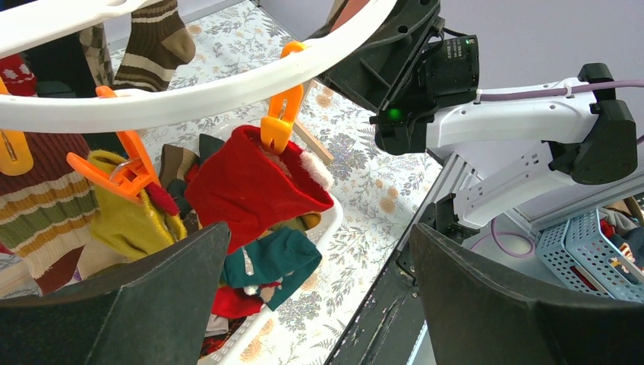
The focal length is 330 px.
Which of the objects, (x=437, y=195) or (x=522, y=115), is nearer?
(x=522, y=115)

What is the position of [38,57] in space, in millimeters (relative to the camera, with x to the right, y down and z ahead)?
(-289, -130, 327)

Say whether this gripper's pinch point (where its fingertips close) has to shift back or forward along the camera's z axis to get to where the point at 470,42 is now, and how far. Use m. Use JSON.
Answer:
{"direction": "forward", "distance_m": 0.170}

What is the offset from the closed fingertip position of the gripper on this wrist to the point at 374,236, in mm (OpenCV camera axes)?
(110, 87, 540)

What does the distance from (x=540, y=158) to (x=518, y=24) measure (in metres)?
0.341

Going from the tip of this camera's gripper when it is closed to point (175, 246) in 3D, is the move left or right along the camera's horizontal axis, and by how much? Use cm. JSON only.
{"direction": "left", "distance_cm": 4.7}

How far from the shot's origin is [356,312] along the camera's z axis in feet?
1.951

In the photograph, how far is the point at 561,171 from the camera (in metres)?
0.437

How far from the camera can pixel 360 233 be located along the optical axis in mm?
678

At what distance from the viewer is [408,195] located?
780 millimetres

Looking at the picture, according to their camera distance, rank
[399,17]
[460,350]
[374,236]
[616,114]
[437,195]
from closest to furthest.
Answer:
[460,350] < [399,17] < [616,114] < [374,236] < [437,195]

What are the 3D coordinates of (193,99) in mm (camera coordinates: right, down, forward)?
(-49, -33, 123)

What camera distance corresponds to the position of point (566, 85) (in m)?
0.381

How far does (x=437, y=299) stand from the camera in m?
0.114

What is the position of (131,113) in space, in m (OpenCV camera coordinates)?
(-0.068, -0.026, 0.115)

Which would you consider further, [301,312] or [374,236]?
[374,236]

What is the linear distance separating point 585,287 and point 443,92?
2.496 feet

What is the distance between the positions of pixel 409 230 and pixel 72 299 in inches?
28.01

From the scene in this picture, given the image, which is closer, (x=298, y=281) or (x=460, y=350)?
(x=460, y=350)

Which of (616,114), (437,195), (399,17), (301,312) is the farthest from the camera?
(437,195)

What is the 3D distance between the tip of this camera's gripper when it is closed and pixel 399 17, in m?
0.205

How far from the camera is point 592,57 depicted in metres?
0.609

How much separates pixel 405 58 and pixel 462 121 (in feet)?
0.490

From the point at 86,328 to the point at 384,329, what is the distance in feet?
1.988

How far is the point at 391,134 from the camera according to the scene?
403 mm

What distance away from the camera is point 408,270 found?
2.196 ft

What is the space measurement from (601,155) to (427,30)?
0.285 meters
